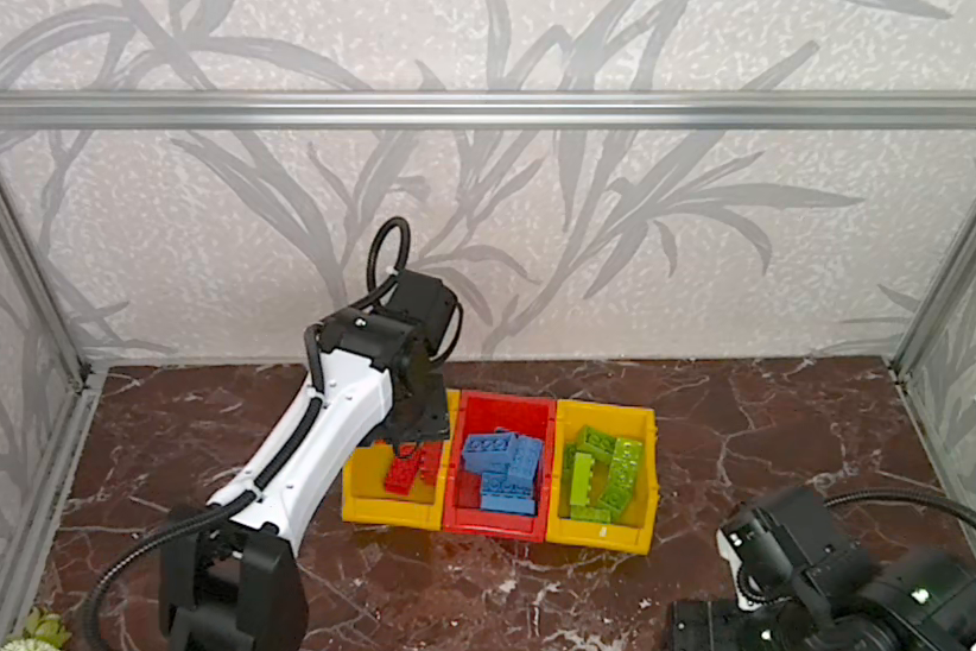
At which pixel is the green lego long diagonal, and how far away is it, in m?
(581, 479), 1.048 m
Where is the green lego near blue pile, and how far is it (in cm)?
(625, 463), 109.0 cm
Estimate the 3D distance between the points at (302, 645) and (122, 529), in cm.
50.2
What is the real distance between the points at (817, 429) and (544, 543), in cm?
42.7
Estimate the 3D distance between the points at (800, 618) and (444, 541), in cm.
51.9
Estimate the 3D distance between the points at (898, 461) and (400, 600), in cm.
66.8
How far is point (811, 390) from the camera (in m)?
1.21
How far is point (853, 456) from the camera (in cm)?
113.1
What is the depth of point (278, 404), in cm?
120.0
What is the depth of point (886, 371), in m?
1.24
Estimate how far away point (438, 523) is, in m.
1.02
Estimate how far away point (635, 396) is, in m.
1.20
